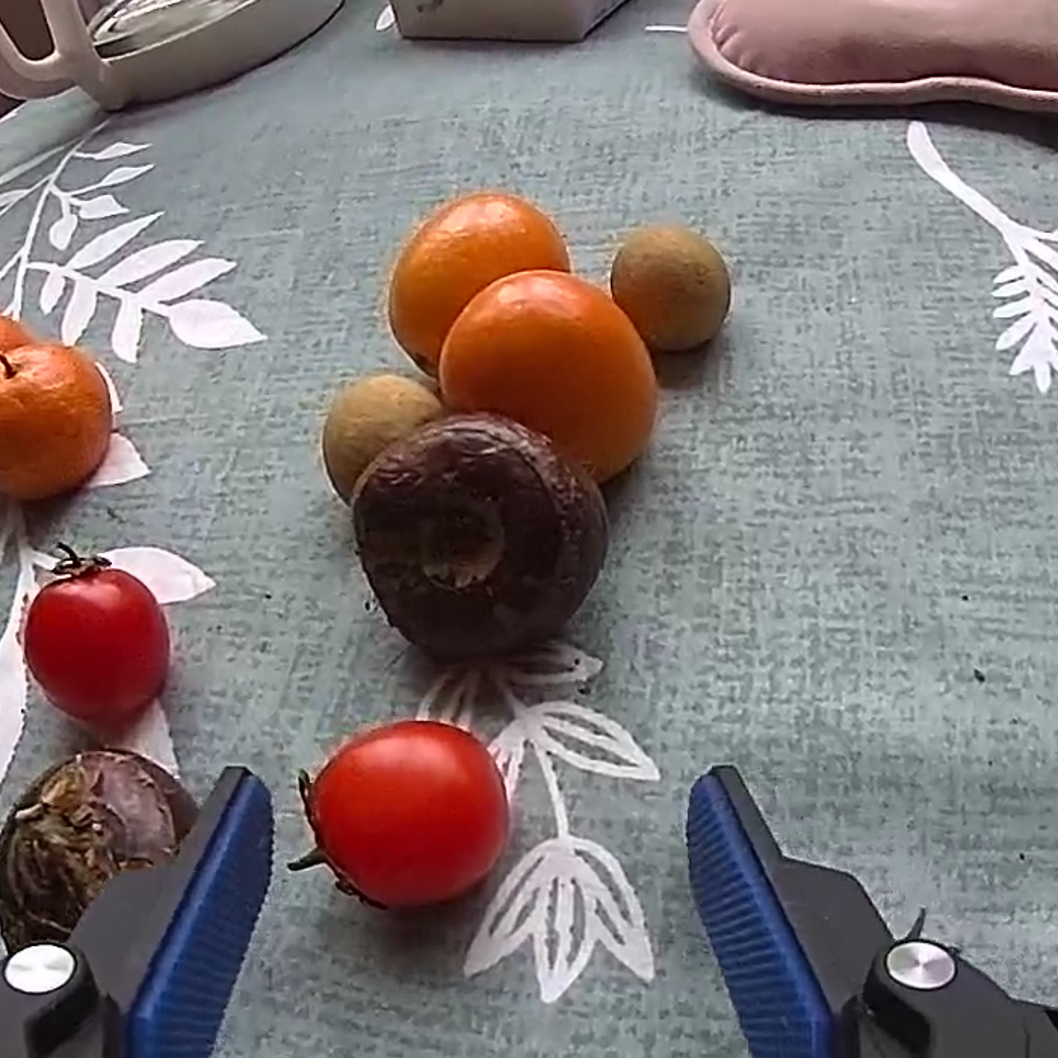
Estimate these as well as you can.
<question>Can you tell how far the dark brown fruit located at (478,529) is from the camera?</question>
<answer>14.7 centimetres</answer>
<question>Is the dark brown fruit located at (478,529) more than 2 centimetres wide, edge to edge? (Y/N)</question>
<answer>Y</answer>
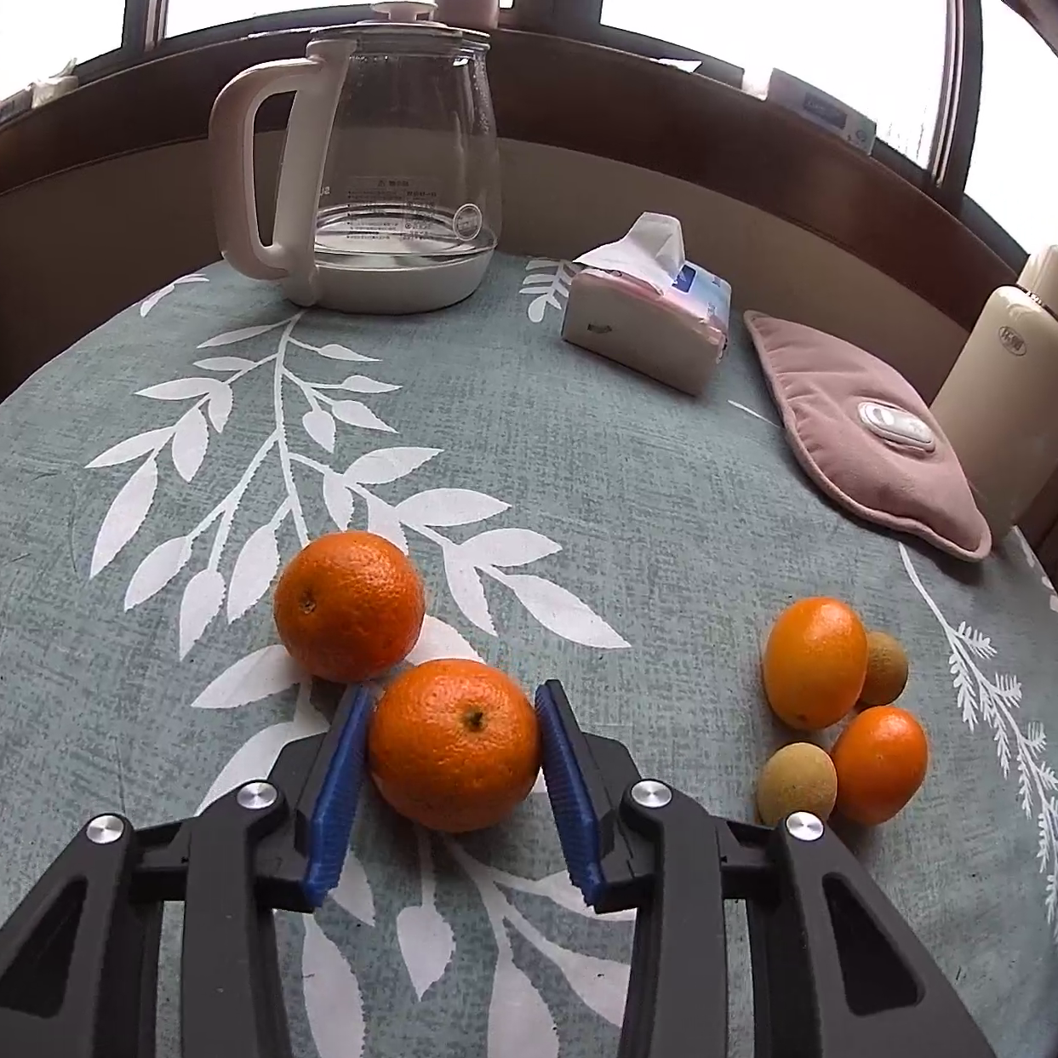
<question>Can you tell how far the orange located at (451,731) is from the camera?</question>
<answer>10.1 centimetres</answer>
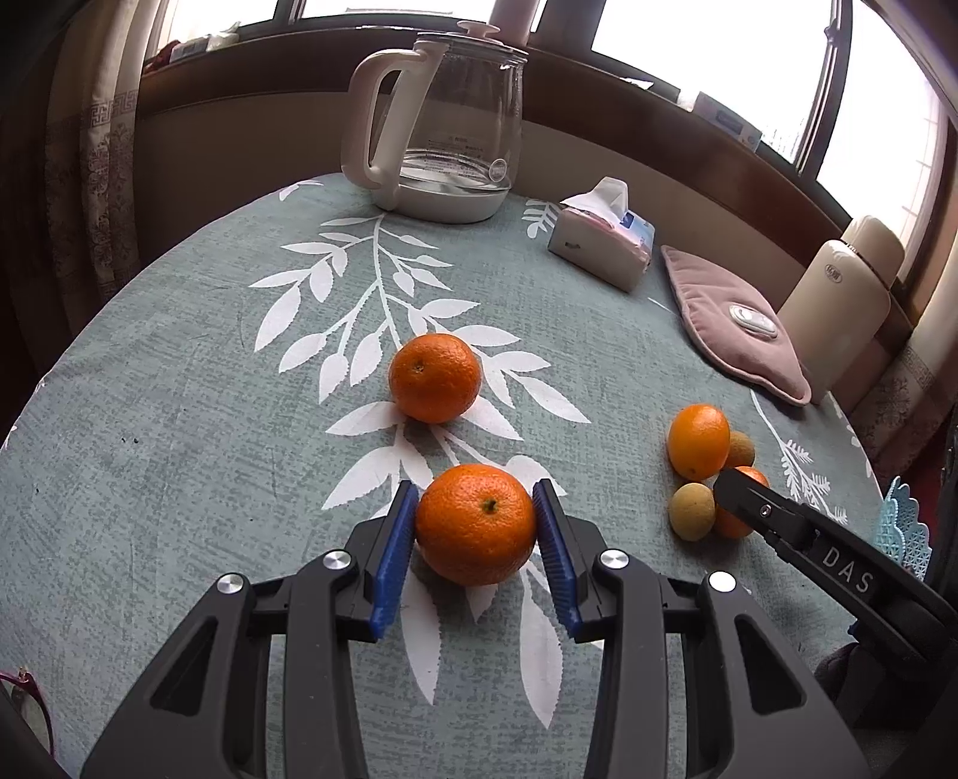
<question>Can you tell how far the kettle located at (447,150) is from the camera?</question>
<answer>29.6 centimetres</answer>
